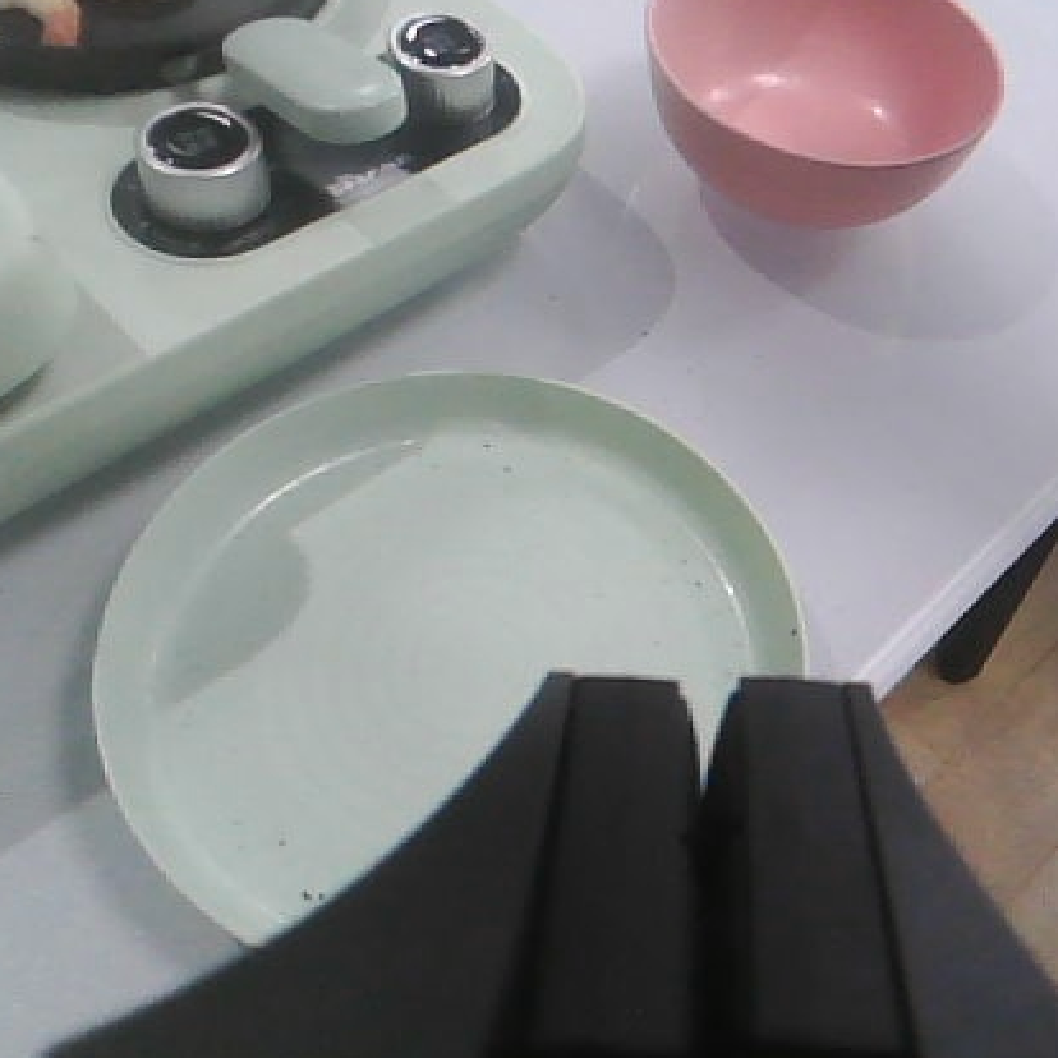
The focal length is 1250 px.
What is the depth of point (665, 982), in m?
0.076
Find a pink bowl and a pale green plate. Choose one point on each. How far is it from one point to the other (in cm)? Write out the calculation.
Pink bowl: at (824, 85), depth: about 52.1 cm
Pale green plate: at (353, 596), depth: about 35.9 cm
Difference in the image plane: about 24.7 cm
Depth difference = 52.1 - 35.9 = 16.2 cm
Distance = sqrt(difference in the image plane^2 + depth difference^2) = sqrt(24.7^2 + 16.2^2) = 29.5 cm
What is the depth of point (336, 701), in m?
0.339
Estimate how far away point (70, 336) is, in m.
0.330
